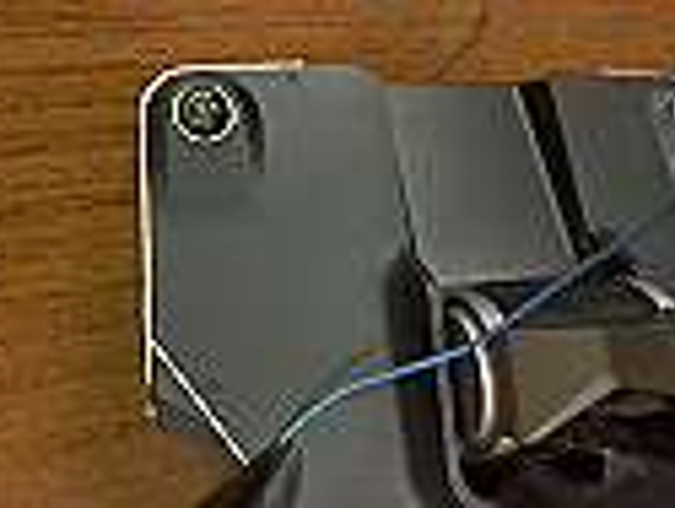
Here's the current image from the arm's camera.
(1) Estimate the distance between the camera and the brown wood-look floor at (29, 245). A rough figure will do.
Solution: 669mm
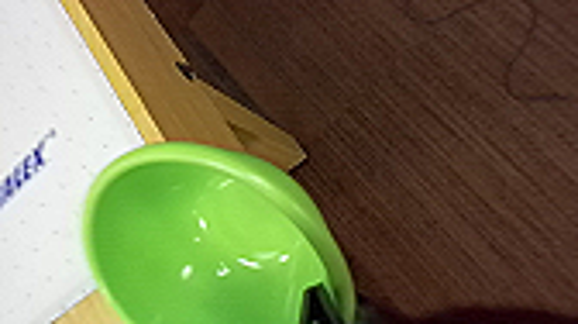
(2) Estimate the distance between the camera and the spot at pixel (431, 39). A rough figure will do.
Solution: 876mm
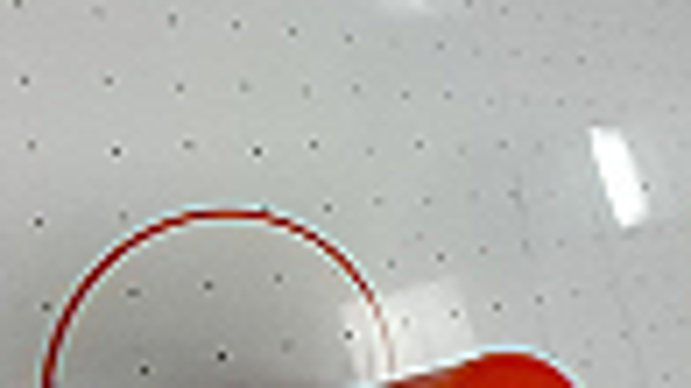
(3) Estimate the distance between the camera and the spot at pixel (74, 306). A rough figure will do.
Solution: 212mm
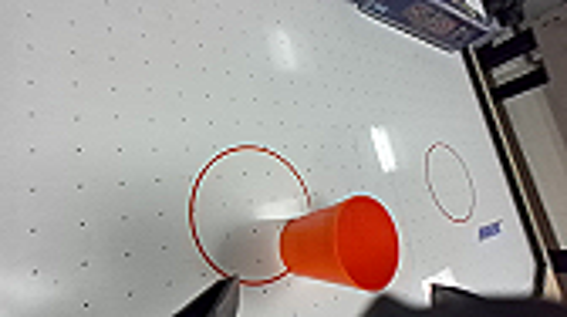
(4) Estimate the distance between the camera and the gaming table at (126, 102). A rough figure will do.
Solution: 252mm
